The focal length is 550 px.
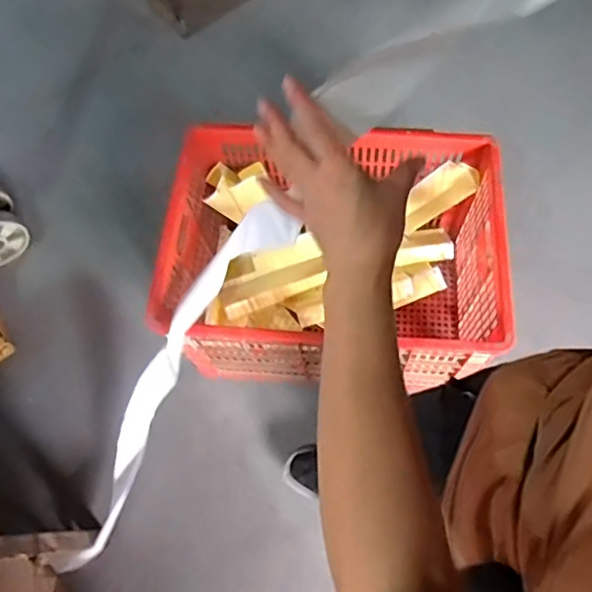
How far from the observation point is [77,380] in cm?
147.3

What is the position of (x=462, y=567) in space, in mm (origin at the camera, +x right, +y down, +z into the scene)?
(127, 205, 433)

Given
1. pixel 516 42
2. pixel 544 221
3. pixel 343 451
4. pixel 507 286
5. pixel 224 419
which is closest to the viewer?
pixel 343 451

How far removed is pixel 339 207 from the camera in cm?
40.5

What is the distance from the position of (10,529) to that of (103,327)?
1.639 ft

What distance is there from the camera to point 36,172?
60.84 inches

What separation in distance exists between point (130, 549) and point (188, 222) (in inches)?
28.49

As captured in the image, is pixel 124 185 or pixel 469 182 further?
pixel 124 185

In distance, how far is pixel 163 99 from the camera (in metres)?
1.69

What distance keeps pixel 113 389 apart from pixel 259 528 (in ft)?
1.68

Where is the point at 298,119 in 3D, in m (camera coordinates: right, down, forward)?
(0.002, -0.137, 0.416)

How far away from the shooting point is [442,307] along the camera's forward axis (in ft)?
4.61

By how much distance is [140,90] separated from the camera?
166.9 cm

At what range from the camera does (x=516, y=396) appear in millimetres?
462

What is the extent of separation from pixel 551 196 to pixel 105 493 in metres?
1.40

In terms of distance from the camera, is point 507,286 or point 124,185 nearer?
point 507,286

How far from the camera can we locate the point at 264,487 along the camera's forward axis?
133.3cm

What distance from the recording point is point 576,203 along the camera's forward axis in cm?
150.7

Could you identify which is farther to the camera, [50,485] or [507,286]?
[50,485]

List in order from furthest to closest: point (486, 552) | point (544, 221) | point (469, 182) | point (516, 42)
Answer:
point (516, 42), point (544, 221), point (469, 182), point (486, 552)

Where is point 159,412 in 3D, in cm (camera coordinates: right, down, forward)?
(-31.7, 27.0, 133.2)

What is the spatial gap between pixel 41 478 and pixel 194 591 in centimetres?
44.4

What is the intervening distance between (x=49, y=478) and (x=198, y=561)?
1.326 feet
